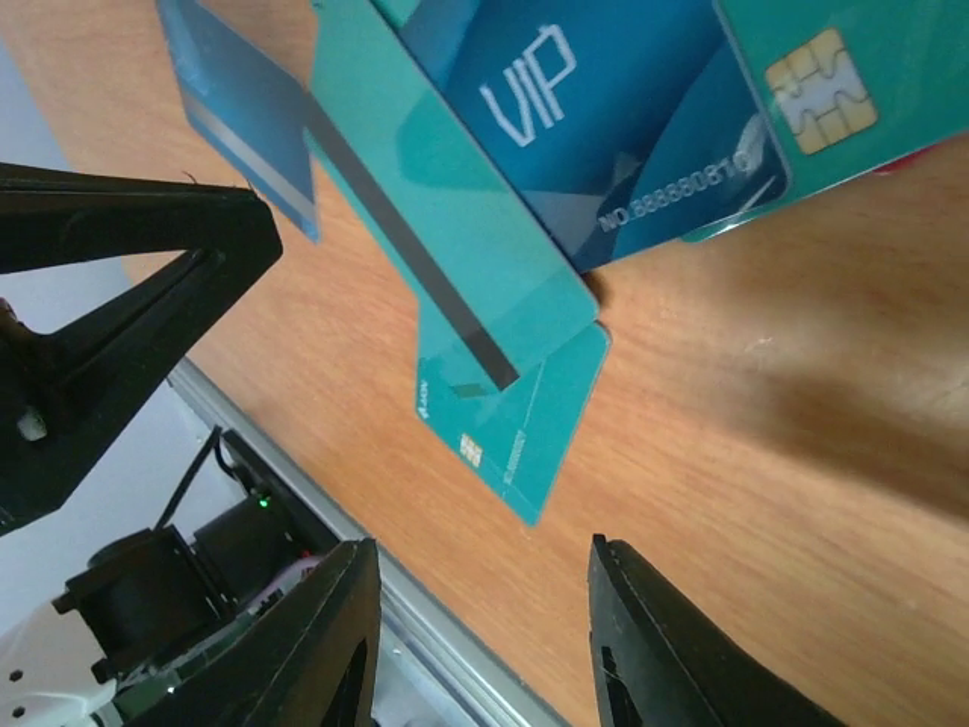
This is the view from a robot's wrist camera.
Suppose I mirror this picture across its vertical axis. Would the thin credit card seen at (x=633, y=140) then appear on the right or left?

left

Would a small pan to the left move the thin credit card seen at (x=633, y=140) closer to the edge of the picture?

yes

